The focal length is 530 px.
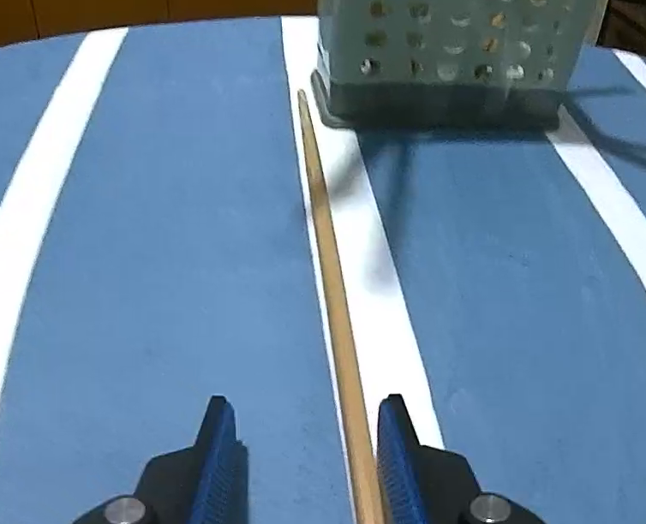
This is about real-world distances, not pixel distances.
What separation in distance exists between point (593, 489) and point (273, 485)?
3.66 inches

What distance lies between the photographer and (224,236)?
0.190 metres

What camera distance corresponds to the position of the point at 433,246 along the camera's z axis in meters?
0.193

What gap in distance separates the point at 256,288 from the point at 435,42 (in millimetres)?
135

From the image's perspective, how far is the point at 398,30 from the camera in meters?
0.209

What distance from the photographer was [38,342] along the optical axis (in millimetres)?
153

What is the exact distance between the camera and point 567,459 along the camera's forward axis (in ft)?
0.447

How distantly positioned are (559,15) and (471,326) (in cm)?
15.4

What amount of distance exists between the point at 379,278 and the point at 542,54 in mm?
144

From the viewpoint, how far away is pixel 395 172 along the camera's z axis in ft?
0.726

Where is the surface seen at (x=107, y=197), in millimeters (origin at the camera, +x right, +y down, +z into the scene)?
(-88, -27, 201)

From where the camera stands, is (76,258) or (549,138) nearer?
(76,258)

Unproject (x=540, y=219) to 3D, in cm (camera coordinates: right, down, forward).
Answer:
(9.1, -1.8, 20.8)

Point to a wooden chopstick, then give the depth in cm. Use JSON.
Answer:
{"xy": [349, 377], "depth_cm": 15.1}

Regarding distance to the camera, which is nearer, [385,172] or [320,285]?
[320,285]

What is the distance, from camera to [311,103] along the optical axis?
25.7 centimetres

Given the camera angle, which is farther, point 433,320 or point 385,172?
point 385,172

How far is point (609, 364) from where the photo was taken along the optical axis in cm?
15.9
